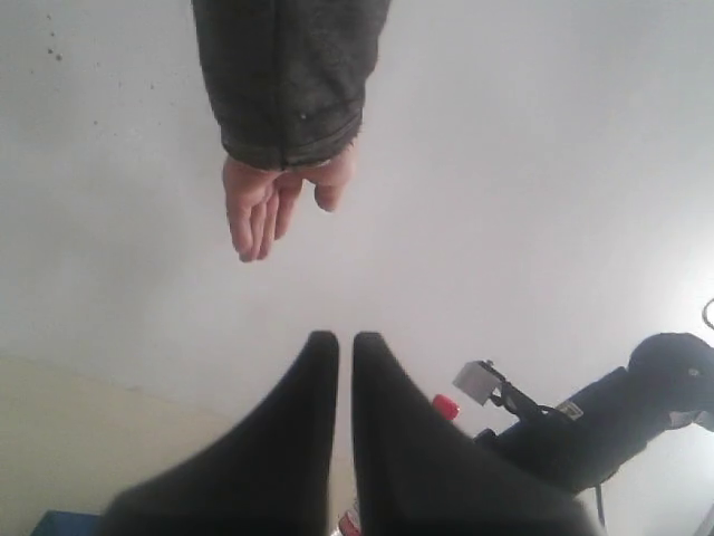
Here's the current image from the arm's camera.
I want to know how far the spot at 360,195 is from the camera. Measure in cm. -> 73 centimetres
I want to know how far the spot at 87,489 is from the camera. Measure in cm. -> 50 centimetres
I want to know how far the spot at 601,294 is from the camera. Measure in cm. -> 95 centimetres
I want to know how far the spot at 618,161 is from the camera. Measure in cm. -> 85 centimetres
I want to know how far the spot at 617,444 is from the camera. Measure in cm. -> 46 centimetres
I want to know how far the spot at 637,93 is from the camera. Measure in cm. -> 82 centimetres
